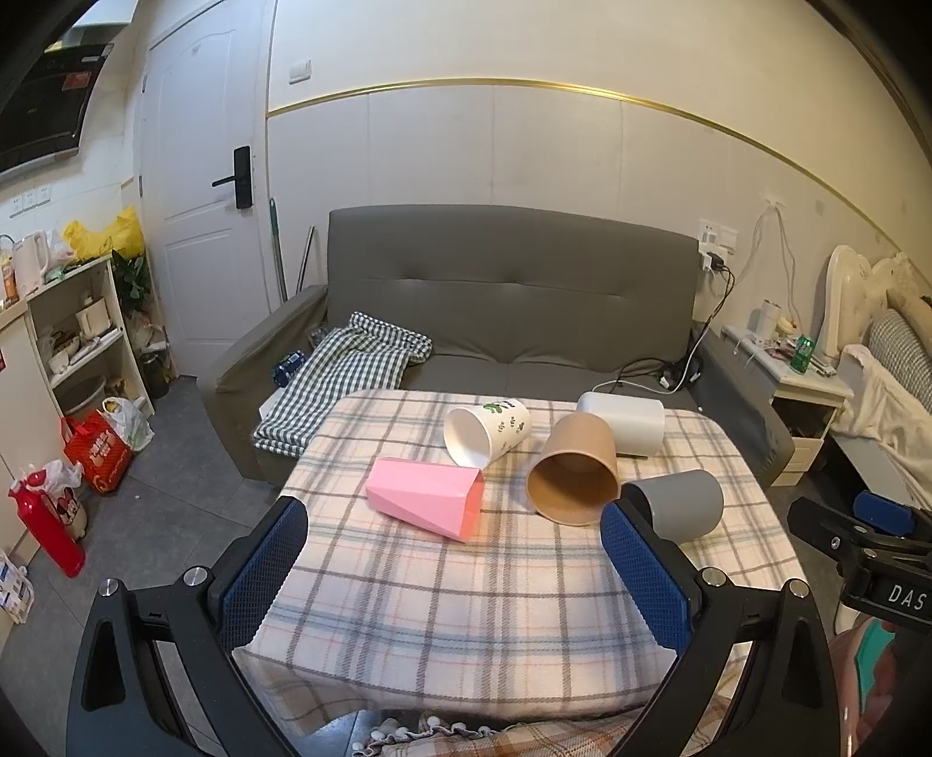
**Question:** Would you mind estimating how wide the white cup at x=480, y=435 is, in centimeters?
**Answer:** Maybe 5.8 centimeters.

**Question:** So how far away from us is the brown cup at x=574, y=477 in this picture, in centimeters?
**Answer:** Looks like 36.9 centimeters.

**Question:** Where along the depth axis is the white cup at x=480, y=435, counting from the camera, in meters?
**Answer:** The white cup at x=480, y=435 sits about 0.361 meters away.

